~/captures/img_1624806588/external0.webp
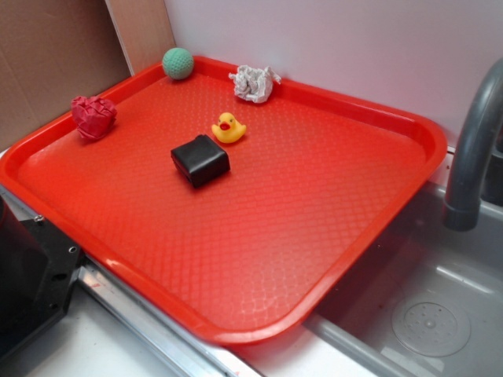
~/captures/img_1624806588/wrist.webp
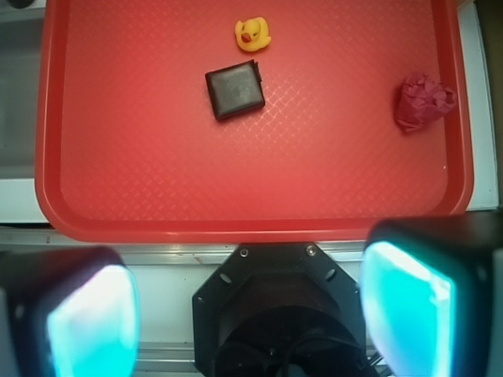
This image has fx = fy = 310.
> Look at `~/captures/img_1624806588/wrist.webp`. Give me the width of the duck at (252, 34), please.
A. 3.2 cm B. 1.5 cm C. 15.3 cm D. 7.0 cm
A.
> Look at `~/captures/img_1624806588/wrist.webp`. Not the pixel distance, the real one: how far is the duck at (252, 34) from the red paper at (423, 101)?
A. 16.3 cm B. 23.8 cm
A.
